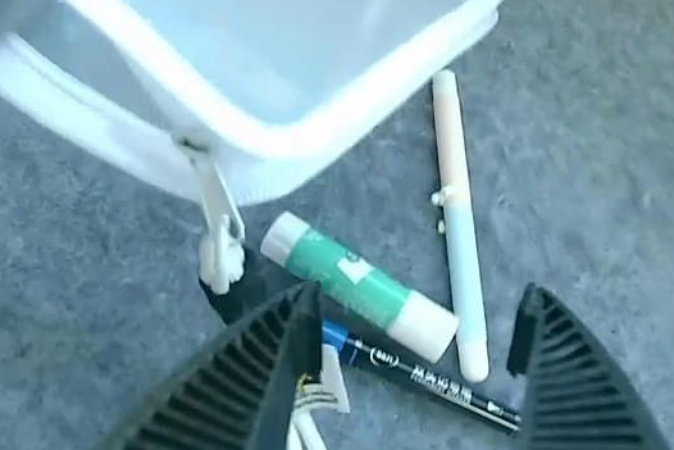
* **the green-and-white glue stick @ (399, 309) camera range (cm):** 21.5
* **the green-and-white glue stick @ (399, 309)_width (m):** 0.017
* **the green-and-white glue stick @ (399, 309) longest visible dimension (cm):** 8.0
